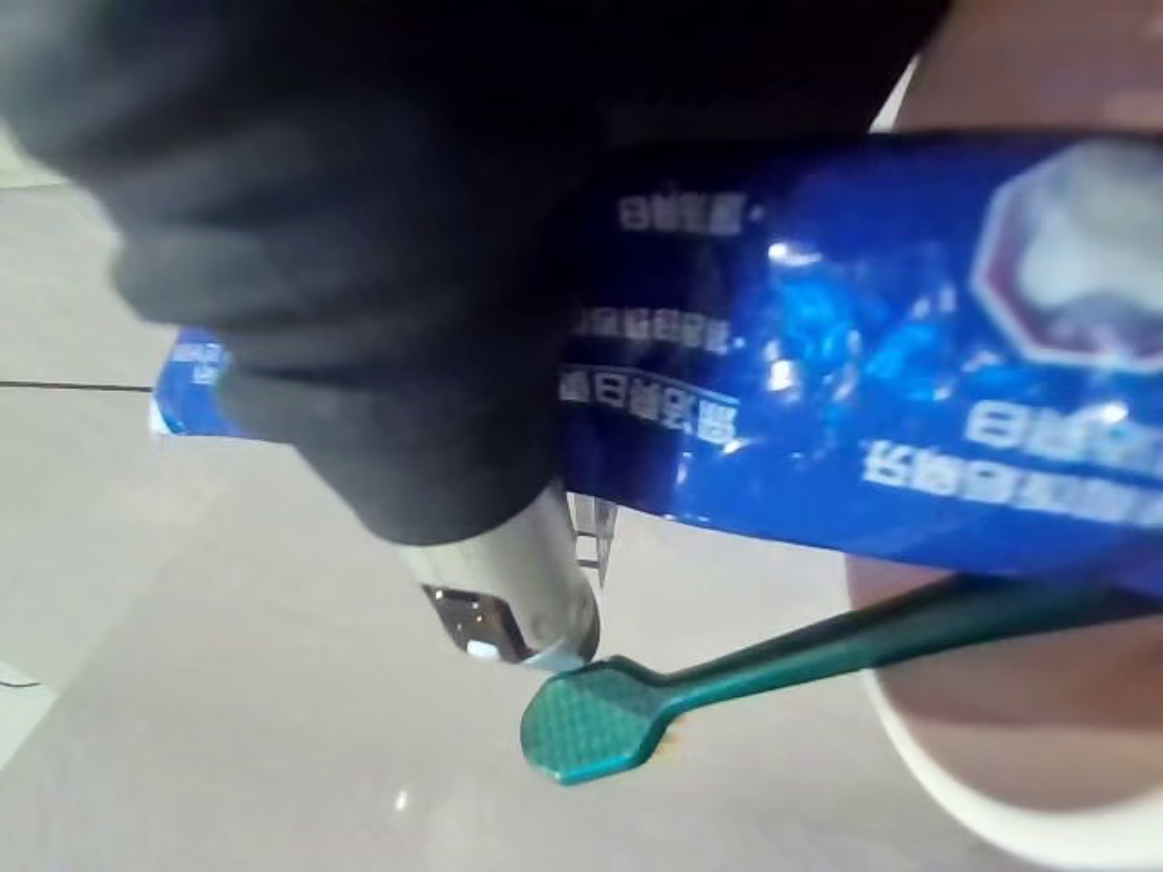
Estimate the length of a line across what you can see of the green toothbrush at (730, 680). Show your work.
Physical size ≈ 8.6 cm
Opposite edges: (522, 742), (1055, 585)
Size in pixels = √((1055 - 522)² + (742 - 585)²) = 556 px
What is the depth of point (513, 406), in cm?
6.5
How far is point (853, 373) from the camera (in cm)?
6.4
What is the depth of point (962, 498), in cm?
6.0
